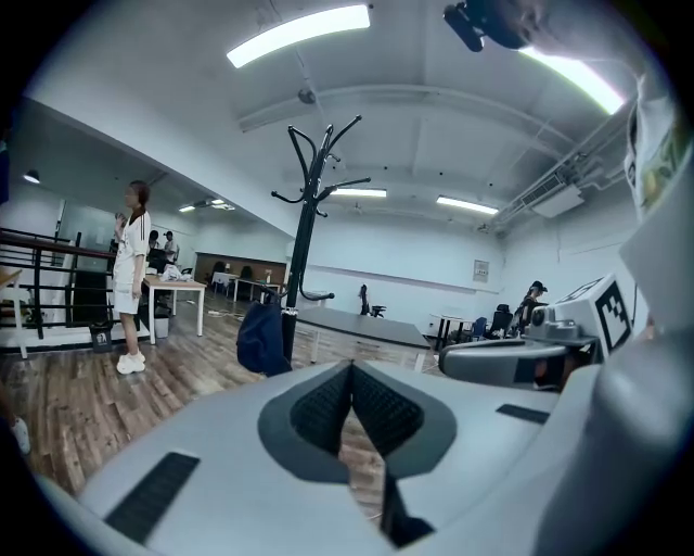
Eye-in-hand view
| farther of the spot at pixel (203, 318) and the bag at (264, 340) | The spot at pixel (203, 318) |
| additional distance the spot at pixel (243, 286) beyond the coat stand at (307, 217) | 404 cm |
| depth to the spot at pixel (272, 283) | 436 cm |
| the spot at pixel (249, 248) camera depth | 447 cm |
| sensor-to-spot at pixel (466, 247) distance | 342 cm |
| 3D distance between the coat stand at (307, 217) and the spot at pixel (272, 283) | 436 cm |
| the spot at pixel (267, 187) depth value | 285 cm |
